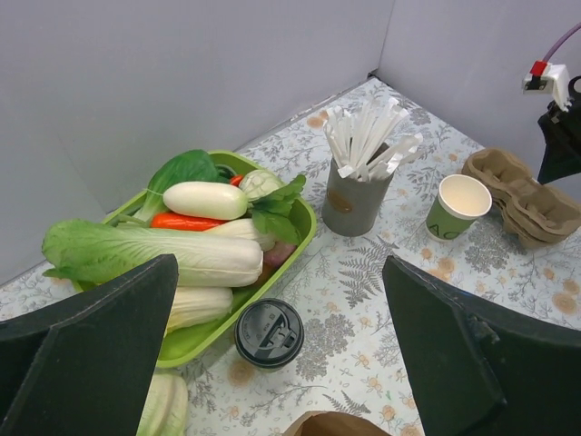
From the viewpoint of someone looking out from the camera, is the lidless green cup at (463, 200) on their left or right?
right

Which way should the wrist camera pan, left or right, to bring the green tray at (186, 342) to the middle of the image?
left

